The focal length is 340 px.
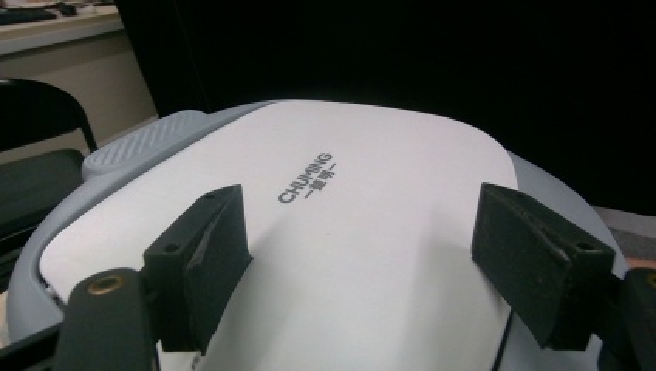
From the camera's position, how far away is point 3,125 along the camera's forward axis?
28.54 inches

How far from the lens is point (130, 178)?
6.06 inches

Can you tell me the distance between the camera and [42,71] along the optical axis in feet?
4.16

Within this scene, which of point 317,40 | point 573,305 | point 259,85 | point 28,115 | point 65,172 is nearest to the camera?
point 573,305

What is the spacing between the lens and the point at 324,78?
127.2 cm

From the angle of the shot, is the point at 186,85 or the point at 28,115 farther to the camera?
the point at 186,85

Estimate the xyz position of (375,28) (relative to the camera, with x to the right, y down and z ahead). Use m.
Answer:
(0.153, -0.513, 1.090)

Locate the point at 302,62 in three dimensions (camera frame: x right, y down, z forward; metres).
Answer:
(-0.098, -0.469, 1.275)

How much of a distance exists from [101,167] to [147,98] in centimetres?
178.8

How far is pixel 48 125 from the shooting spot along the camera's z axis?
0.79 meters

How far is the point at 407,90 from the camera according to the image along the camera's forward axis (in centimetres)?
115.9

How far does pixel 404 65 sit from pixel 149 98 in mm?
1303

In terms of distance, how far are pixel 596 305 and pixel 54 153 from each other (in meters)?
1.41

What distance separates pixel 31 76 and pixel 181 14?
0.60 metres

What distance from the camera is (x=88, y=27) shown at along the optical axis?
1357mm

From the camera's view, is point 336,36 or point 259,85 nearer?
point 336,36

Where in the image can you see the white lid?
[333, 232]

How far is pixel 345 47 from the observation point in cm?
116.9
